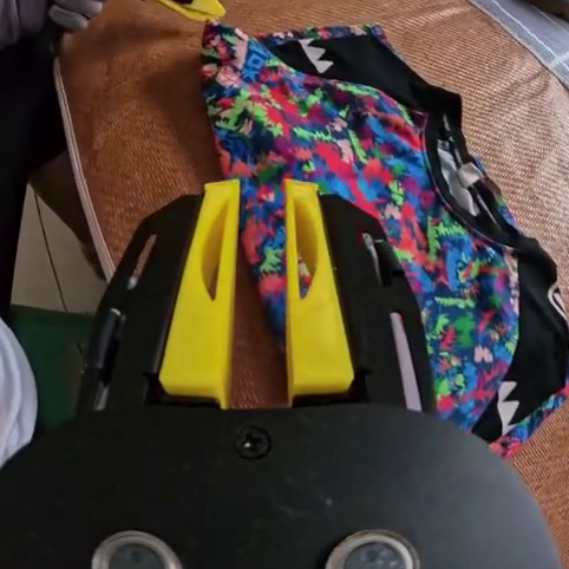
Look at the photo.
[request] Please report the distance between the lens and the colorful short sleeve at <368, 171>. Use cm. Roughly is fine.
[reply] 35 cm.
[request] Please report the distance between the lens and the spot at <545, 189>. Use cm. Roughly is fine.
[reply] 39 cm.
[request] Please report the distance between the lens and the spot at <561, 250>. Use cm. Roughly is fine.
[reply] 37 cm.
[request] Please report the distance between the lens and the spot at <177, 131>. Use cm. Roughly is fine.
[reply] 36 cm.
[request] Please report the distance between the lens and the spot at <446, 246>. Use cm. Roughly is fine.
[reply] 34 cm.
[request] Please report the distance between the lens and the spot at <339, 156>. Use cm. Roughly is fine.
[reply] 35 cm.
